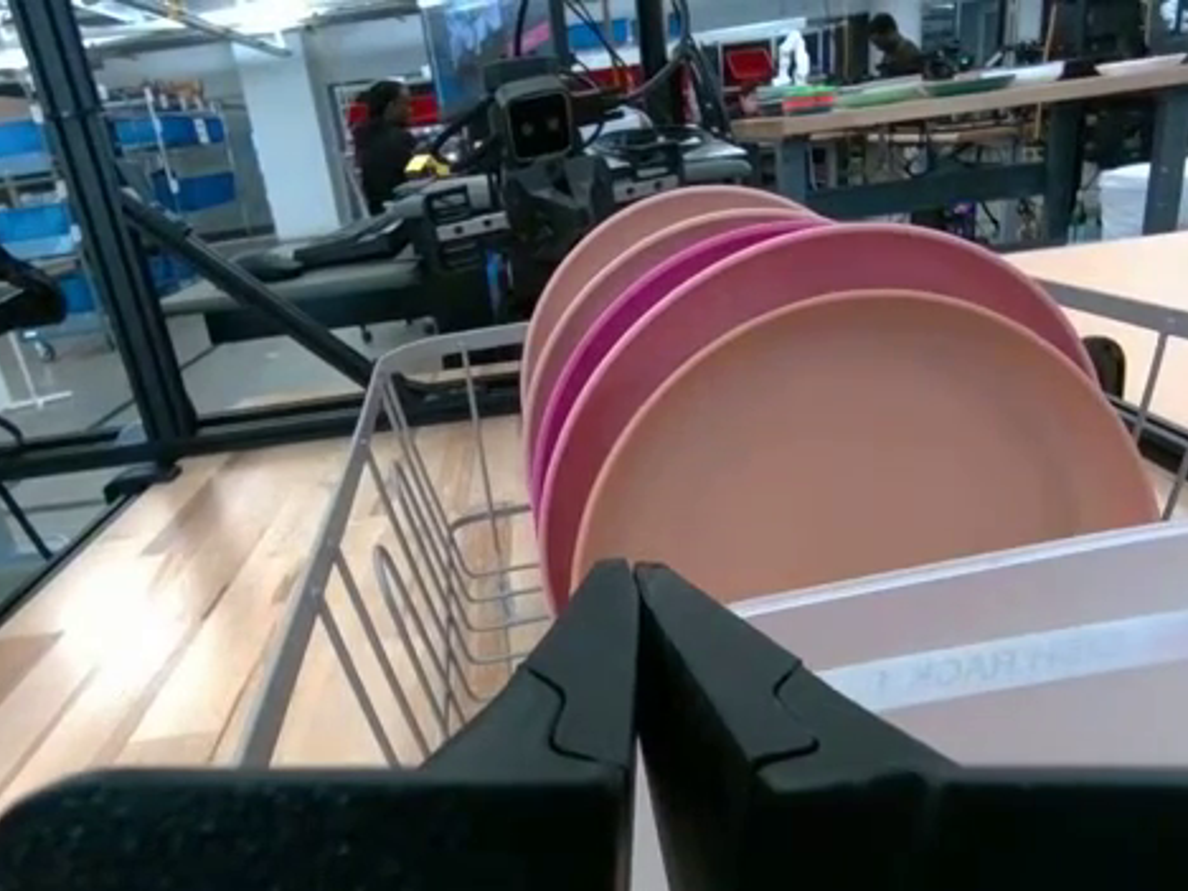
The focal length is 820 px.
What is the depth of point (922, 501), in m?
0.266
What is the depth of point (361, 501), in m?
0.607
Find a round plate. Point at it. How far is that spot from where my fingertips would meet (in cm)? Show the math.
Where the fingertips would meet: at (636, 603), depth: about 10.9 cm
Round plate: at (879, 435), depth: about 26.1 cm
Forward = object depth - fingertip depth = 26.1 - 10.9 = 15.2 cm
Right of the fingertips: about 9.2 cm
Down from the fingertips: about -2.7 cm
Total distance = sqrt(forward^2 + right^2 + down^2) = sqrt(15.2^2 + 9.2^2 + (-2.7)^2) = 18.0 cm
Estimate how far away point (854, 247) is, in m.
0.261
